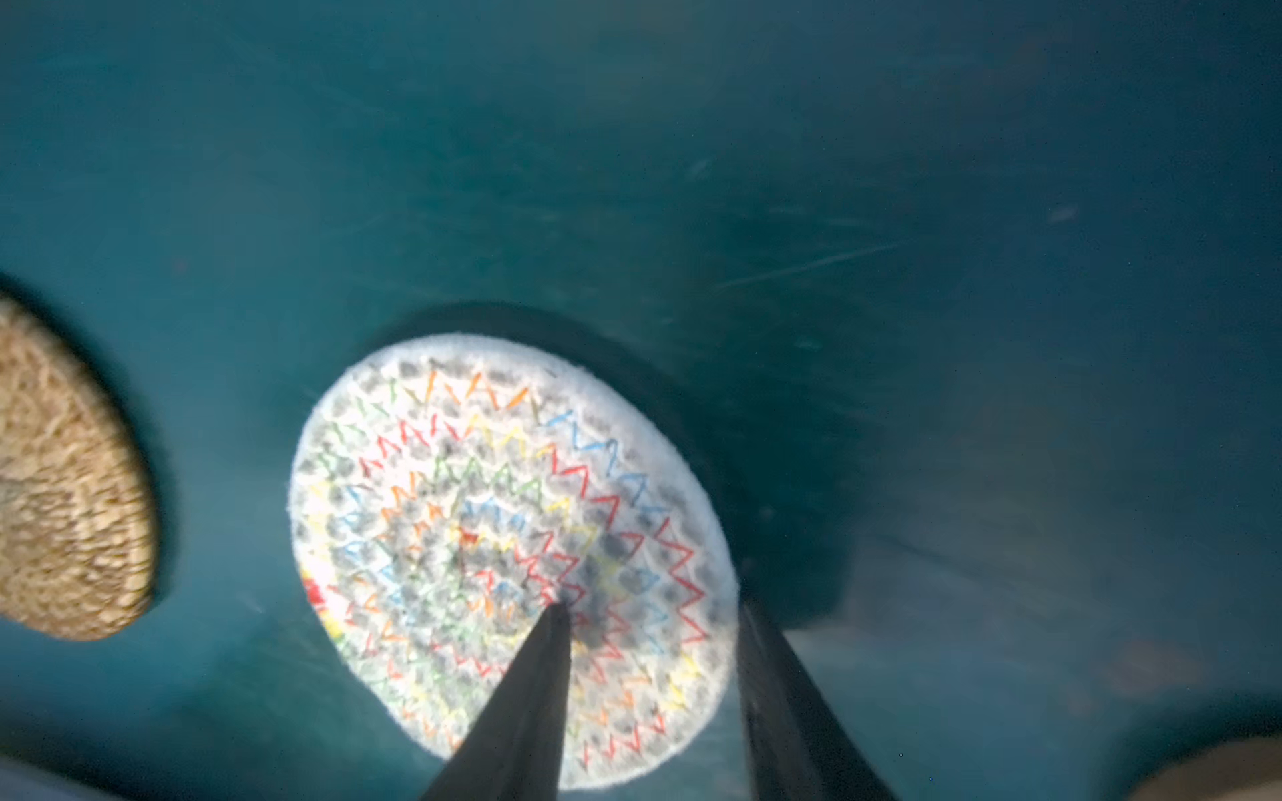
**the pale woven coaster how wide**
Approximately 0.101m.

